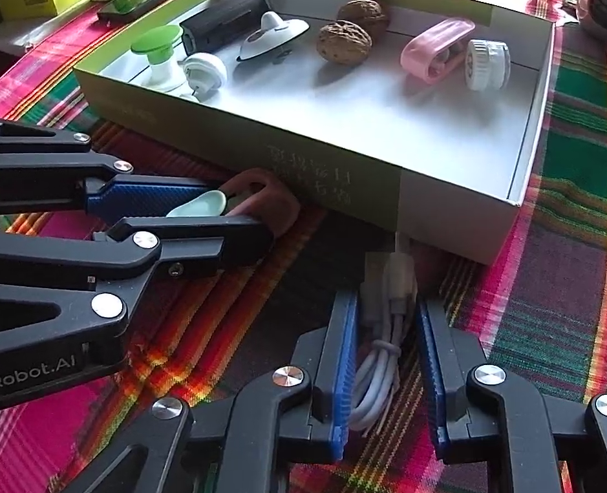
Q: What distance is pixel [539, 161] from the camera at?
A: 152 millimeters
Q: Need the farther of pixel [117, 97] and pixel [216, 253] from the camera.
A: Pixel [117, 97]
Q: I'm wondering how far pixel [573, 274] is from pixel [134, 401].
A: 164 millimeters
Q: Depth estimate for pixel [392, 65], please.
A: 202 millimeters
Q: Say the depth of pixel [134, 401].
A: 123 millimeters
